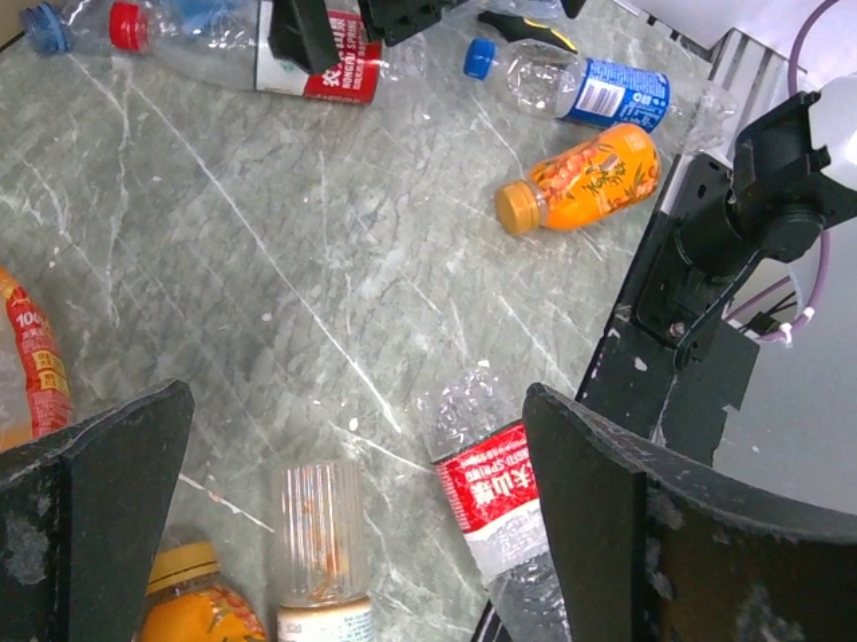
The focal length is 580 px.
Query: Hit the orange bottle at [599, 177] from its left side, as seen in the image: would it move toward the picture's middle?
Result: no
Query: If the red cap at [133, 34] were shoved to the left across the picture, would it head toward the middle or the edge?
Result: the edge
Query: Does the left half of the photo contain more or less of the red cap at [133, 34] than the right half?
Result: more
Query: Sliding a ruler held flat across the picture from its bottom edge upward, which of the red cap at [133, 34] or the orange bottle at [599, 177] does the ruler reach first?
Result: the orange bottle
